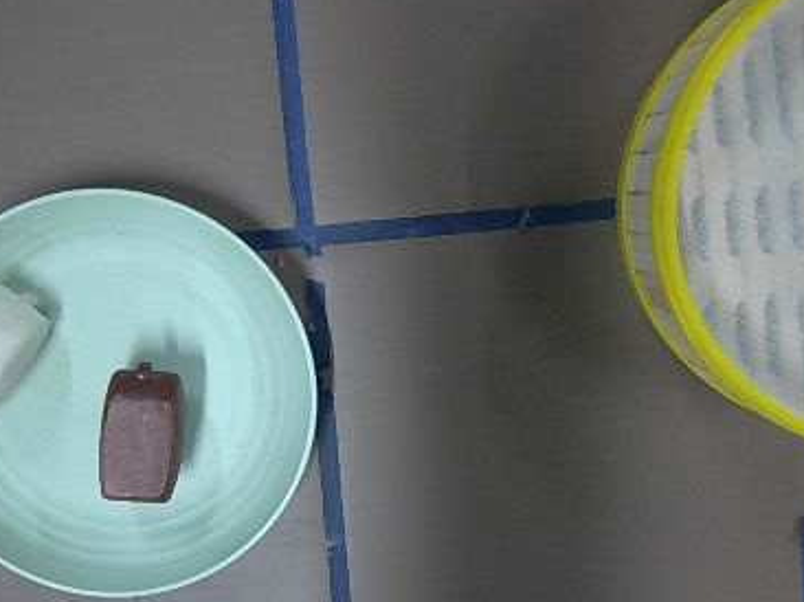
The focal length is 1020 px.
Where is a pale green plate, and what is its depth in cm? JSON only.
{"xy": [139, 277], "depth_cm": 49.9}
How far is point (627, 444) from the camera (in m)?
0.508
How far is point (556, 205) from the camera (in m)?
0.492
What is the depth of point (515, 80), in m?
0.483
